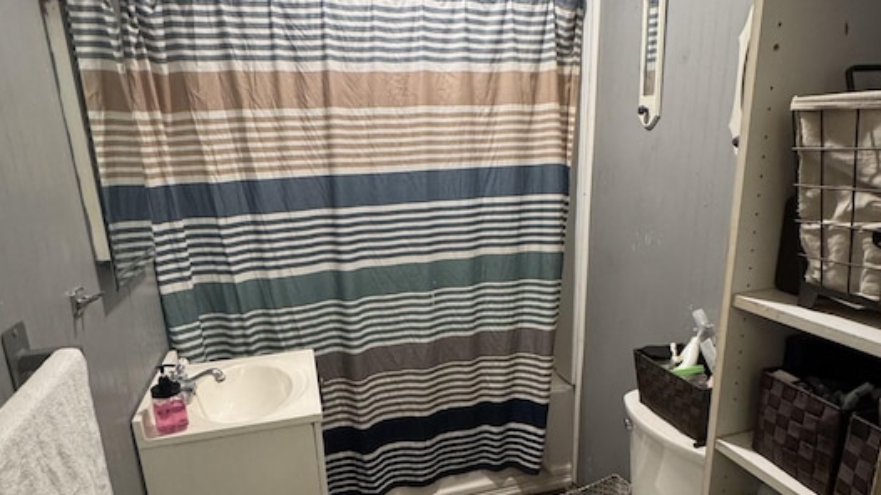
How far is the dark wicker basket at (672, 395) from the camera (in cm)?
143.8
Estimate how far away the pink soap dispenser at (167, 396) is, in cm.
143.0
